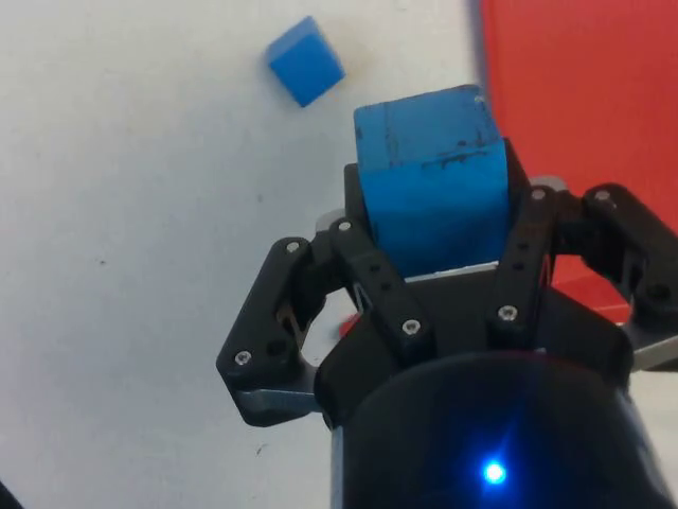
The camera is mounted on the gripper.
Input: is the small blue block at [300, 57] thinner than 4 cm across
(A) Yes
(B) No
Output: (A) Yes
